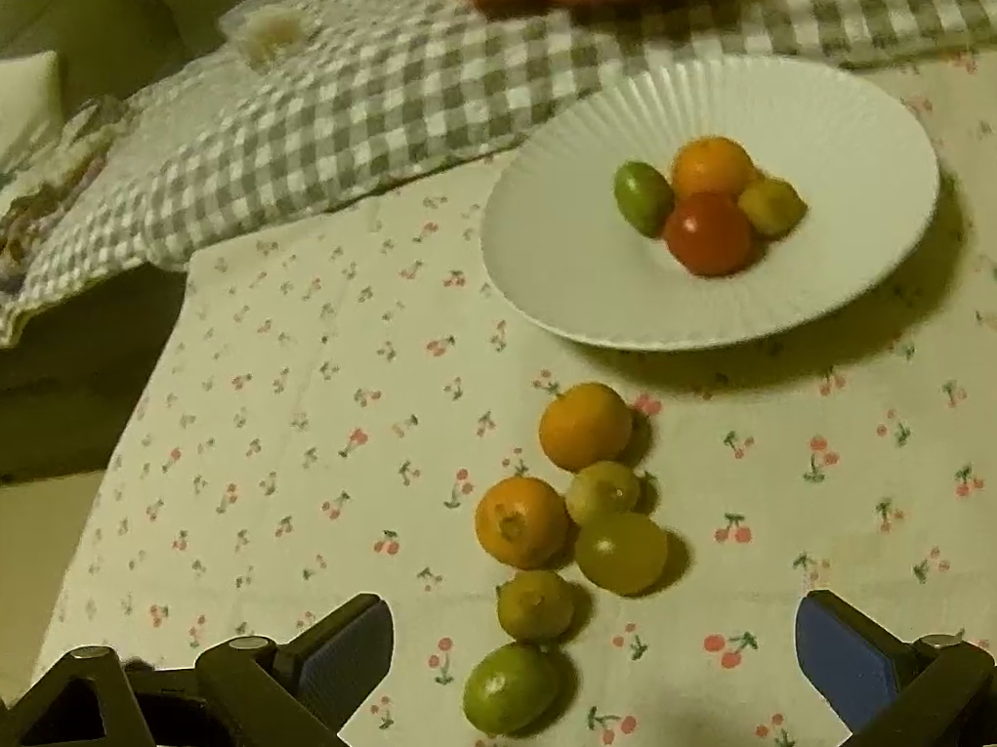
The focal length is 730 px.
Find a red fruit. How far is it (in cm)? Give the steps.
Location: (711, 239)
Opposite edges: (680, 200), (737, 270)
Size in the image = √((737 − 680)² + (270 − 200)²) = 90 px
True size ≈ 4.0 cm
Depth = focal length × true size / size in the image = 730 × 4.0 / 90 = 32.4 cm
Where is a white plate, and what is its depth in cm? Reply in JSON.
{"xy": [564, 257], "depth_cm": 33.4}
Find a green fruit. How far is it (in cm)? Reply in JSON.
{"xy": [516, 684], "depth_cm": 22.8}
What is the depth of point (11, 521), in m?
1.104
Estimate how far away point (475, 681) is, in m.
0.233
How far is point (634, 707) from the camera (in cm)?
23.2
